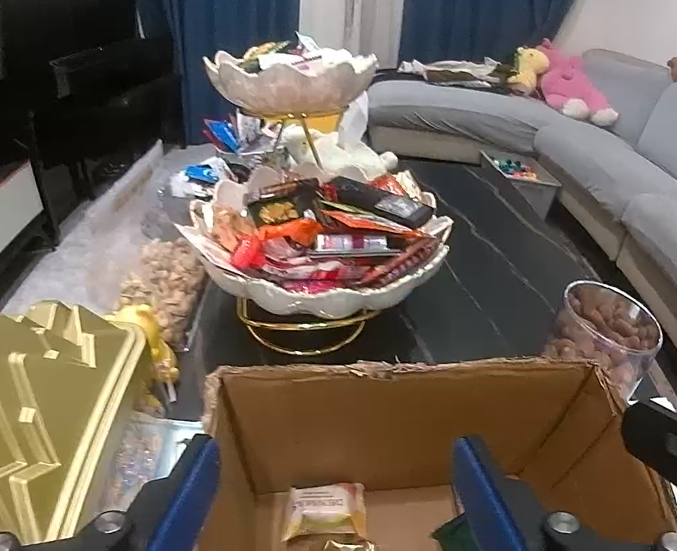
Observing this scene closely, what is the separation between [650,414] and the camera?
0.302 feet

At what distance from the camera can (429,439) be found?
0.251m

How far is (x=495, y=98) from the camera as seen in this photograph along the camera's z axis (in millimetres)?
1729

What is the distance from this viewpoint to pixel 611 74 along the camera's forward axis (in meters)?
1.791

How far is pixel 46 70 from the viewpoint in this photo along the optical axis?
1040 millimetres

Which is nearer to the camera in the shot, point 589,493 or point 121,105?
point 589,493

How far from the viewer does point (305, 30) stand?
2.044 m

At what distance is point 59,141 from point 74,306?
5.196ft

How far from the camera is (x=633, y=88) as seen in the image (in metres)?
1.628

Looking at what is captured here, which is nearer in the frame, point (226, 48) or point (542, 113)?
point (542, 113)

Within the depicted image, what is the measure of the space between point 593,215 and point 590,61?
1517mm

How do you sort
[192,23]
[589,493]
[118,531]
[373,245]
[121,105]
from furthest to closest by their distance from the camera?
[192,23]
[121,105]
[373,245]
[589,493]
[118,531]

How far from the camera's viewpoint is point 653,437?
0.087m

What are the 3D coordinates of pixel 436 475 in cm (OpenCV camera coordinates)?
(7.6, 15.0, 28.3)

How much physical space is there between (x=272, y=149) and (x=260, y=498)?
2.078 feet

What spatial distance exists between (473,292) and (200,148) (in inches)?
86.45

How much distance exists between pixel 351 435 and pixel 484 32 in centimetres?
261.6

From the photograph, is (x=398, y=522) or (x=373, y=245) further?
(x=373, y=245)

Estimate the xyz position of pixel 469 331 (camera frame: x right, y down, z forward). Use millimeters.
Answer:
(154, 63, 467)

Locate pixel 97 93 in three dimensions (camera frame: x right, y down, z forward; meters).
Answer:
(-0.989, -0.797, 1.408)

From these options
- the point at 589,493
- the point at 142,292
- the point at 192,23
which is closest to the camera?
the point at 589,493

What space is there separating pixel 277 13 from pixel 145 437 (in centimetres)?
232.5

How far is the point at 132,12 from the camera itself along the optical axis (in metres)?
1.955
